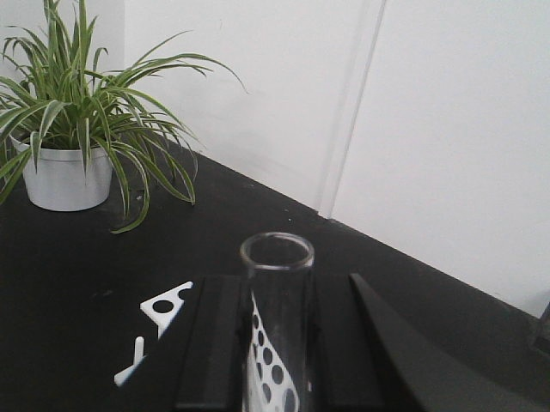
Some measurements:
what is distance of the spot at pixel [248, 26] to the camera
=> 0.929m.
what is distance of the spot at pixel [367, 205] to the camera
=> 0.873m.
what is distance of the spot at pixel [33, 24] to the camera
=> 0.997m.
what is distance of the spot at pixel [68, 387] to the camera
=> 0.470m.
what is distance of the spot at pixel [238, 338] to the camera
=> 0.094m.
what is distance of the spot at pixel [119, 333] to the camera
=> 0.549m.
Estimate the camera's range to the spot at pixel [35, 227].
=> 0.720m.
